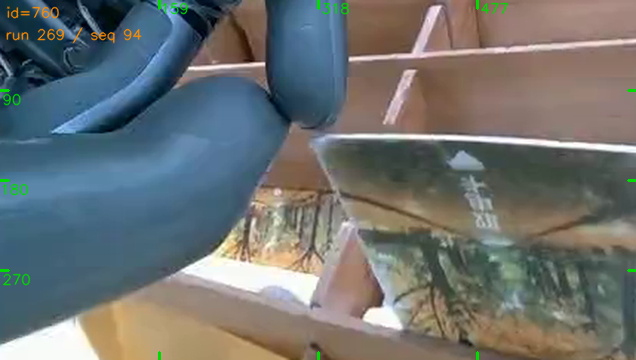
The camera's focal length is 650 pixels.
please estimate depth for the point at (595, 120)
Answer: approximately 176 mm
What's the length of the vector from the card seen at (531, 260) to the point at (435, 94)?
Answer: approximately 89 mm
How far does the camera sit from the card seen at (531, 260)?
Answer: approximately 110 mm
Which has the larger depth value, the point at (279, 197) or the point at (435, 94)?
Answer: the point at (279, 197)
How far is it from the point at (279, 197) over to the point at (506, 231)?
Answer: approximately 142 mm
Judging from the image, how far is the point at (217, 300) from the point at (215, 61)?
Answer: approximately 119 mm
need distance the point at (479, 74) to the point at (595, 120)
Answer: approximately 32 mm
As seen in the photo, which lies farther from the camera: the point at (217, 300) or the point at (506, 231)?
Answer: the point at (217, 300)
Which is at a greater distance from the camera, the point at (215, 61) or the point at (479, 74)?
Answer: the point at (215, 61)
